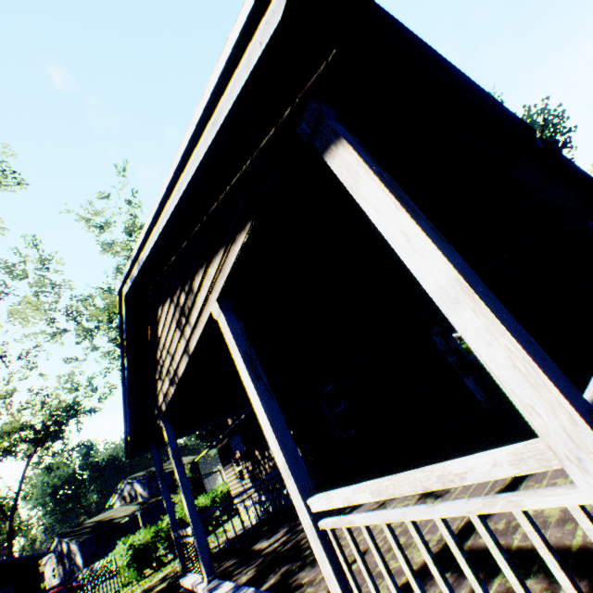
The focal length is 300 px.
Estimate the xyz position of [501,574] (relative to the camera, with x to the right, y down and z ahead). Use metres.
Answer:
(1.65, 2.22, 2.38)

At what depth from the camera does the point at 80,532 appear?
39469 millimetres

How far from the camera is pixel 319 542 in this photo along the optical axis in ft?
9.05

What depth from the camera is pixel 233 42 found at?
1.70m

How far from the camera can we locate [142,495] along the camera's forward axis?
47.7 m

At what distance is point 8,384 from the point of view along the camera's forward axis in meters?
41.5

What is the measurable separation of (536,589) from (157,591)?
55.8 feet

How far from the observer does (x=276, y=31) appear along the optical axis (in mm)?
1562

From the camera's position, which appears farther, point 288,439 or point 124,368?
point 124,368

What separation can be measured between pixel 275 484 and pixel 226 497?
14.5m

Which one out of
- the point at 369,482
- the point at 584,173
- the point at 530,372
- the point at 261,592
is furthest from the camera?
the point at 584,173

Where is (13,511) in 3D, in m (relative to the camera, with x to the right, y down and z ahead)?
(-38.13, 29.02, 39.94)

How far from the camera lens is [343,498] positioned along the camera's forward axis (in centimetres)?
249

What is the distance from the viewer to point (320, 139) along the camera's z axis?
6.90 ft

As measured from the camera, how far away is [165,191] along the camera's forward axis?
297 cm

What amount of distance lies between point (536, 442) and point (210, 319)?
11.8 ft

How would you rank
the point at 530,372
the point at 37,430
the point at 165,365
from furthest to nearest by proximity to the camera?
1. the point at 37,430
2. the point at 165,365
3. the point at 530,372

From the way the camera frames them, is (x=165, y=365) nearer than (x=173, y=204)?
No

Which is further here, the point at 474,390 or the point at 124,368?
the point at 124,368

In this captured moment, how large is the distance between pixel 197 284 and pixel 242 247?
144 centimetres

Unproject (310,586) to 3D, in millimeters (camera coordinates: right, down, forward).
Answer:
(186, 3740, 3830)

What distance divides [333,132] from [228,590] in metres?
6.86

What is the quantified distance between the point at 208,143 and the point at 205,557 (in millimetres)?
7662
